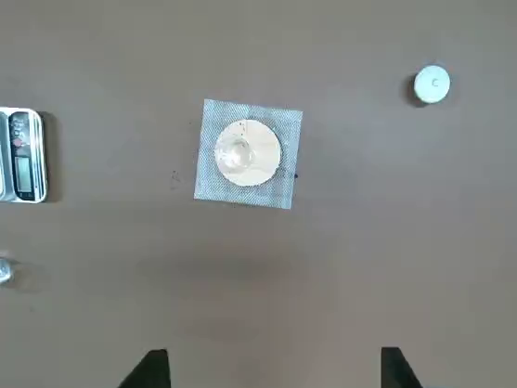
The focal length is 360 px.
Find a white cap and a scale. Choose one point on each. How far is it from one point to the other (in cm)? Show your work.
White cap: at (432, 81), depth: about 52.1 cm
Scale: at (23, 174), depth: about 57.2 cm
Difference in the image plane: about 64.8 cm
Depth difference = 57.2 - 52.1 = 5.1 cm
Distance = sqrt(difference in the image plane^2 + depth difference^2) = sqrt(64.8^2 + 5.1^2) = 65.0 cm
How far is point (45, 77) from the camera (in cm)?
57.0
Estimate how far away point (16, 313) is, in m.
0.636
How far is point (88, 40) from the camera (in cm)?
55.9
